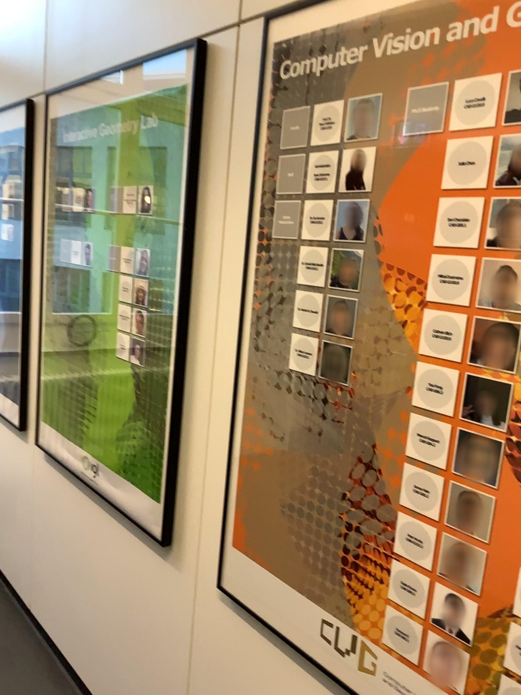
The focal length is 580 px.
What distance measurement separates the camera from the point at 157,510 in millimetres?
1632

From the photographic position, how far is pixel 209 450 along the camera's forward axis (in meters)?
1.46

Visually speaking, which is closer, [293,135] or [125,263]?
[293,135]

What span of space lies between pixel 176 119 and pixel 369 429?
94cm

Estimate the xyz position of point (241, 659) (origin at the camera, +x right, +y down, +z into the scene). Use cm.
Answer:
(-4, 77, 140)

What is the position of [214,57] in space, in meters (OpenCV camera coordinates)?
(-0.11, -0.68, 1.40)

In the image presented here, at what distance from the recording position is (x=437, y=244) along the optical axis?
0.93m

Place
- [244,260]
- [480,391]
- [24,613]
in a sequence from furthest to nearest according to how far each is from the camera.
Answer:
[24,613] > [244,260] > [480,391]

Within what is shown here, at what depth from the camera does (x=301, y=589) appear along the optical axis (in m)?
1.20

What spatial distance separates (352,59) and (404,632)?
101 centimetres

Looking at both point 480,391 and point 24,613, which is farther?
point 24,613

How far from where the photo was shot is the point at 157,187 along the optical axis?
1575 mm

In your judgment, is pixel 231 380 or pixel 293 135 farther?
pixel 231 380

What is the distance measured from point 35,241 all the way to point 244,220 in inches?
46.8

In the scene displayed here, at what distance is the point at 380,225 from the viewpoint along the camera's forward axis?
100 centimetres

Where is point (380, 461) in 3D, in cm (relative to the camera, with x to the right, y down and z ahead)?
(21, 22, 102)

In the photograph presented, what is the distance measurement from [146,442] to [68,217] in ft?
2.92

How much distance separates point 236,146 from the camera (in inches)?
52.8

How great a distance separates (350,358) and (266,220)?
357mm

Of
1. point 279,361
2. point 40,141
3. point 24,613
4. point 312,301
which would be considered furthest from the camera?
point 24,613

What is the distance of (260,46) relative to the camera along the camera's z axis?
1.26 meters

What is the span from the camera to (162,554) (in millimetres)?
1649

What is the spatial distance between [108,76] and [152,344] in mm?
862
